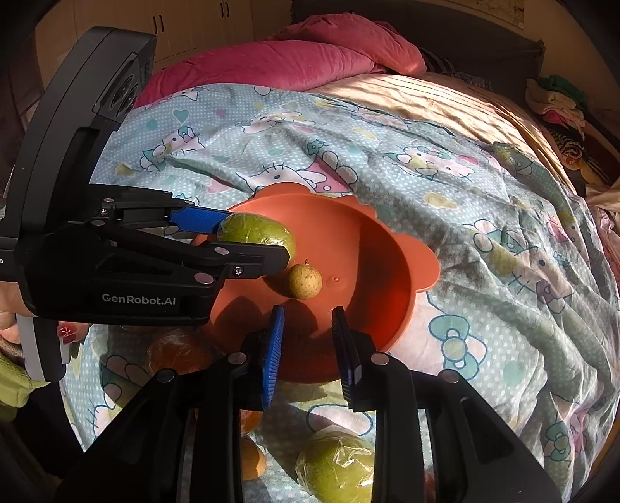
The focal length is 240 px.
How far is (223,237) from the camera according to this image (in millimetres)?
146

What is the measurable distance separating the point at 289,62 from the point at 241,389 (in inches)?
24.56

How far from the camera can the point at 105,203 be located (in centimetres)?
9.4

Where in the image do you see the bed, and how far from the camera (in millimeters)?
(484, 217), 190 millimeters

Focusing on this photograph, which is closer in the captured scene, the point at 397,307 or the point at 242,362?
the point at 242,362

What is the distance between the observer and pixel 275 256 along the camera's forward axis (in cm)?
13.3

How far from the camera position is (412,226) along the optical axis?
0.174 meters

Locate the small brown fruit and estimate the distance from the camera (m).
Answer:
(305,281), 0.143 m

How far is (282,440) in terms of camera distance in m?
0.101

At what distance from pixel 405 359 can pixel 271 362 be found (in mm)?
79

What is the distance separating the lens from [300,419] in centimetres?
10.7

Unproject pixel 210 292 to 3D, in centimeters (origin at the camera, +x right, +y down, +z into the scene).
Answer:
(-3.4, 1.3, 7.7)

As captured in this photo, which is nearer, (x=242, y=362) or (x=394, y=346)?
(x=242, y=362)

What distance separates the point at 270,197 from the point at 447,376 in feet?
0.574

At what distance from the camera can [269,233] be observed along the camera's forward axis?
14.9 cm

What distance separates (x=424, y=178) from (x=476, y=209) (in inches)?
2.63

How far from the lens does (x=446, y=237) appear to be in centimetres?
15.3

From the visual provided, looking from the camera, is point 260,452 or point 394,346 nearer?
point 260,452

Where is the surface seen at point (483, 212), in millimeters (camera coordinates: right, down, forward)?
(183, -45, 194)

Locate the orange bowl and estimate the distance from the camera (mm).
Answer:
[391, 271], 147 mm
